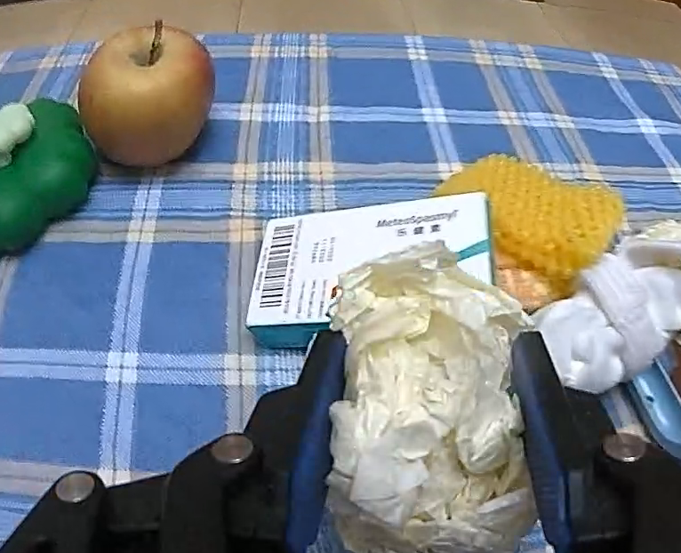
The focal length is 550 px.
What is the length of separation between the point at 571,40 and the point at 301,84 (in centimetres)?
152.1

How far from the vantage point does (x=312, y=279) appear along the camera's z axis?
0.197 metres

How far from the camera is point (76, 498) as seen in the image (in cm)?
7.4

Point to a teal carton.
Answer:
(367, 250)

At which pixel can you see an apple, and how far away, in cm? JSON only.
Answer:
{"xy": [147, 107], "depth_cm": 22.5}

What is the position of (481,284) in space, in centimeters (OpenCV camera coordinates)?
(3.1, 0.2, 11.9)

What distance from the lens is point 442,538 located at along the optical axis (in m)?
0.098

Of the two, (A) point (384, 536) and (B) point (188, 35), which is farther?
(B) point (188, 35)

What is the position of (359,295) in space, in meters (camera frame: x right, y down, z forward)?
(0.004, 0.004, 0.124)

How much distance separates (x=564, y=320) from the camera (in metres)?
0.160

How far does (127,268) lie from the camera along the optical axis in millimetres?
226

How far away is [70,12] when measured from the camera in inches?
54.61

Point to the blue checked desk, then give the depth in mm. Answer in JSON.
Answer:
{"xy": [104, 331], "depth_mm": 207}

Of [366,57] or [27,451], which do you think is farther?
[366,57]

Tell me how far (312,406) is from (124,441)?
118 mm

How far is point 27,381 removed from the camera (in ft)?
0.623

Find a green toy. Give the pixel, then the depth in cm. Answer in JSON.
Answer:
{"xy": [12, 180], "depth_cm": 21.7}

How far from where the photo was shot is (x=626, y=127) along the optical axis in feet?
1.028

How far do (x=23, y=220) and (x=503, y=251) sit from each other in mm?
210

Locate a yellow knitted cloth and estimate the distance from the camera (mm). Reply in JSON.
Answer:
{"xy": [552, 219], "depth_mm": 214}

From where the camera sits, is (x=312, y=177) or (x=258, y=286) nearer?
(x=258, y=286)

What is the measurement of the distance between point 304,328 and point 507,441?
0.102 meters
